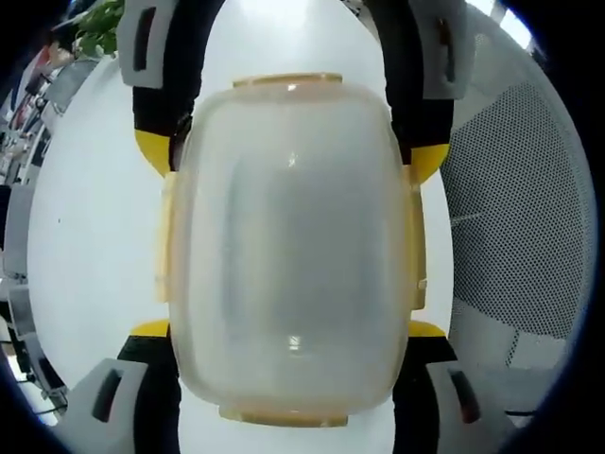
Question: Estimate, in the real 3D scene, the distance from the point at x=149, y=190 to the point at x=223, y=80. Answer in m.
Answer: 0.156 metres

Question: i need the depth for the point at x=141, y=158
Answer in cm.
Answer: 17.3 centimetres

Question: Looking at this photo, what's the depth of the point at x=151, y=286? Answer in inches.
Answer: 5.9 inches

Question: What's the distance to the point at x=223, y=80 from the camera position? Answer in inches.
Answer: 7.3 inches

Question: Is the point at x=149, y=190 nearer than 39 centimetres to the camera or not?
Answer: yes

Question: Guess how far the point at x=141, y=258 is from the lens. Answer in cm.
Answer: 15.4 centimetres

